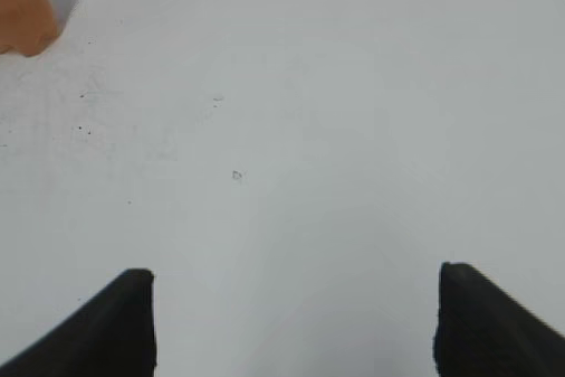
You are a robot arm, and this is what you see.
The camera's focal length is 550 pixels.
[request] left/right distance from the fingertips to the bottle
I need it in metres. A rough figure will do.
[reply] left 0.22
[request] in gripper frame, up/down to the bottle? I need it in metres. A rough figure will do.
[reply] up 0.02
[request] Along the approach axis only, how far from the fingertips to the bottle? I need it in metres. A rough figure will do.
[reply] 0.37
